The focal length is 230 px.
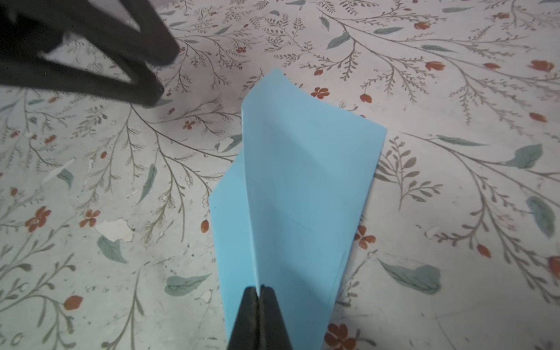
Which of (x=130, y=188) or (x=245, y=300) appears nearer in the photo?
(x=245, y=300)

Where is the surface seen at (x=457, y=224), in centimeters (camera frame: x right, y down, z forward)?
(9.7, 2.5, 13.7)

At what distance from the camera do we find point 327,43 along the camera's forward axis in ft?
0.860

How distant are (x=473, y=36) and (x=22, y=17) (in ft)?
1.134

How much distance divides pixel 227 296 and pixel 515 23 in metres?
0.349

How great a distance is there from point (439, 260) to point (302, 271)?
7.0cm

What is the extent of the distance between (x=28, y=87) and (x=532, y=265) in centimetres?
25.3

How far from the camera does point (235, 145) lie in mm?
186

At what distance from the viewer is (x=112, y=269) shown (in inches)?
5.37

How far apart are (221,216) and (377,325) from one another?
10.0 cm

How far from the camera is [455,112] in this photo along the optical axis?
7.25 inches

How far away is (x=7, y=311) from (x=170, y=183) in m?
0.114

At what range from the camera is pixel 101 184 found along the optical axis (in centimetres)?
17.5

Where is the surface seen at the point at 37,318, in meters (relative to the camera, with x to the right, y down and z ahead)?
(-0.139, 0.077, 0.123)

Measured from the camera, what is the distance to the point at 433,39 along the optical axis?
0.244m

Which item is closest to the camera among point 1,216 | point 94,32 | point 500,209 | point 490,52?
point 94,32

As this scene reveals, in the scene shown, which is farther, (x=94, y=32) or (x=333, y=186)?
(x=333, y=186)

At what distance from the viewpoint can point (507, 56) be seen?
0.216m

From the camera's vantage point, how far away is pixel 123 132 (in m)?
0.210

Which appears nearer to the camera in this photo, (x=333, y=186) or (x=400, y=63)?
(x=333, y=186)

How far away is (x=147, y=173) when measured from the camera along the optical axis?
0.582 feet

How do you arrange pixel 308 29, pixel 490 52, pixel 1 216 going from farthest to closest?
pixel 308 29 → pixel 490 52 → pixel 1 216

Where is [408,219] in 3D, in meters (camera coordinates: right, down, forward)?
(0.073, 0.024, 0.141)
